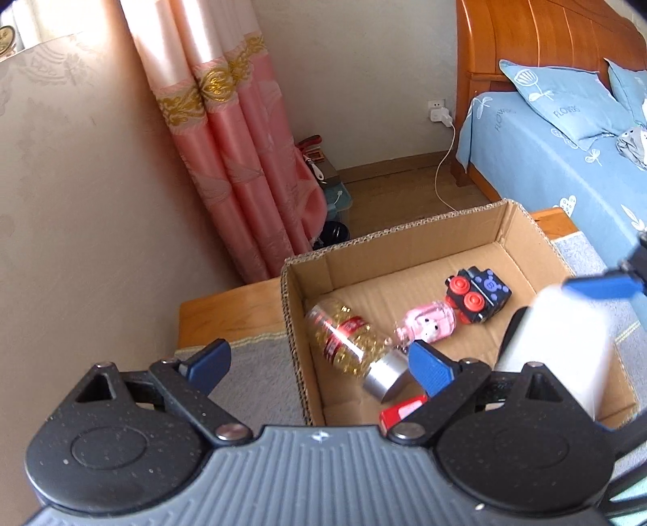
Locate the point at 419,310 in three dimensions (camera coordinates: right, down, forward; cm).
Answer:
(8.4, 3.3, 24.7)

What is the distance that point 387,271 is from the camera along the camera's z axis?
1.005 feet

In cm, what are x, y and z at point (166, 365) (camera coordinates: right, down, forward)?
(-5.6, 3.4, 9.6)

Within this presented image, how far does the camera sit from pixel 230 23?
1.206 ft

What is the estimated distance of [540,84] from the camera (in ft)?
2.265

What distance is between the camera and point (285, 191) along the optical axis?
62.5 centimetres

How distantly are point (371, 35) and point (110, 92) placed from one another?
95.3cm

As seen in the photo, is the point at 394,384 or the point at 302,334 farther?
the point at 302,334

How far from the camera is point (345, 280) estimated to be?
0.301m

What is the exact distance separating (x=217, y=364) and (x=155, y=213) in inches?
13.05

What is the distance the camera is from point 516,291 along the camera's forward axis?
0.270 m

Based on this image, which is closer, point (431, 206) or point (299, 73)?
point (299, 73)

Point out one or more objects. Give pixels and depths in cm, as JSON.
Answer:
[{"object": "box", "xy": [421, 227], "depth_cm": 26.9}]

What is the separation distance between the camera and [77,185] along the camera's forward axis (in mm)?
211

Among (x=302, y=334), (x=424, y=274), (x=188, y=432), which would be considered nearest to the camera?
(x=188, y=432)

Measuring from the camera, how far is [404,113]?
1.109 meters

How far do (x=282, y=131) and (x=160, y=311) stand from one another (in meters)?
0.630

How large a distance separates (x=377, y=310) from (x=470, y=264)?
0.393ft
